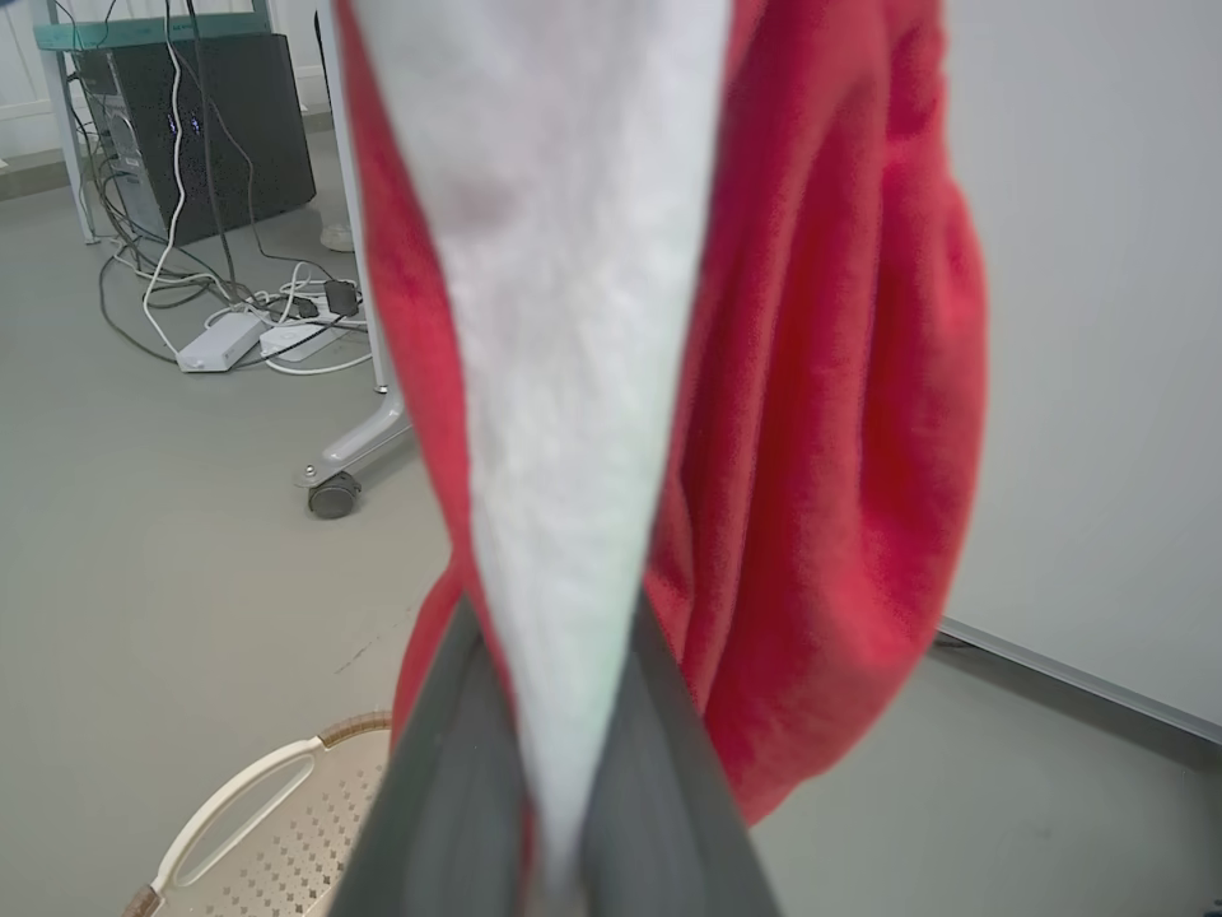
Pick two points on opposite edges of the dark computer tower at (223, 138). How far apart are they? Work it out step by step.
Physical size ≈ 52.0 cm
Edges: (107, 150), (303, 130)
Apparent size = √((303 − 107)² + (150 − 130)²) = 197 px
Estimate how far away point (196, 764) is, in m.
0.547
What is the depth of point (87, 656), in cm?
63.5
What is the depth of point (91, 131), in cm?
156.2
